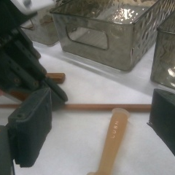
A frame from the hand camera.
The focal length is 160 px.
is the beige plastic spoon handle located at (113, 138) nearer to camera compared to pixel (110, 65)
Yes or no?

Yes

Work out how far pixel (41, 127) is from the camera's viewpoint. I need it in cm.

Roughly 8.1cm

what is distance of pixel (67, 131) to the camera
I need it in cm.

Roughly 18.8cm

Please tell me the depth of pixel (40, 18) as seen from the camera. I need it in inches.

Roughly 11.6in

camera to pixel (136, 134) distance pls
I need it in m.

Roughly 0.173m

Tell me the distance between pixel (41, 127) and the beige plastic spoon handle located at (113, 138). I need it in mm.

Roughly 104mm

